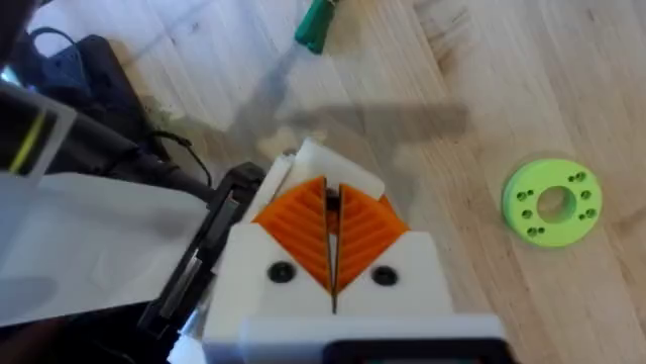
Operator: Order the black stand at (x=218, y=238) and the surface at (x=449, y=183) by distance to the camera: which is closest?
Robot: black stand at (x=218, y=238)
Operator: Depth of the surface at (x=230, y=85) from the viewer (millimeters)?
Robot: 374
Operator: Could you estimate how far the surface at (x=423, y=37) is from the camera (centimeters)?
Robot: 35.8
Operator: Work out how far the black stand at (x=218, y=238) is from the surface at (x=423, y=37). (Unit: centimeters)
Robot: 27.9
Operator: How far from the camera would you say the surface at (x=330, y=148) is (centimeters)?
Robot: 37.9
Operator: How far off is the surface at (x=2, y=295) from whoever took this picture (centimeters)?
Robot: 12.1
